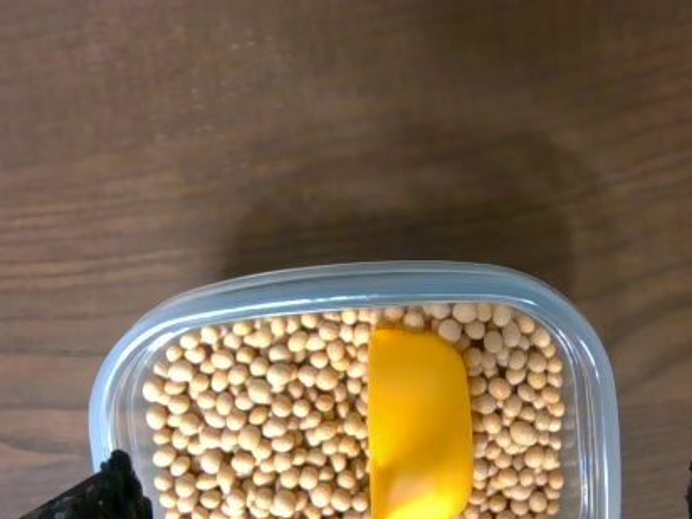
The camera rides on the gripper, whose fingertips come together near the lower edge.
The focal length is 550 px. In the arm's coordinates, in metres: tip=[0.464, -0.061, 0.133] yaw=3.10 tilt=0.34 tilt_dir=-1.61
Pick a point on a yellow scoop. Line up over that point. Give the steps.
Yellow scoop: at (419, 393)
Spot straight below the gripper: (402, 395)
Offset right in the picture: about 0.005 m
Offset up in the picture: about 0.000 m
Picture right, in the arm's axes = (cos(yaw), sin(yaw)) = (cos(3.10), sin(3.10)) = (-0.999, 0.042)
Picture up, in the arm's axes = (-sin(yaw), cos(yaw)) = (-0.042, -0.999)
Move = offset right * picture right + offset up * picture up = 0.005 * (-0.999, 0.042) + 0.000 * (-0.042, -0.999) = (-0.005, 0.000) m
Target = tip + move = (0.464, -0.061) + (-0.005, 0.000) = (0.459, -0.061) m
Distance to move = sqrt((-0.005)^2 + 0.000^2) = 0.005 m
Lined up before the move (within 0.02 m)? 0.005 < 0.02, so yes
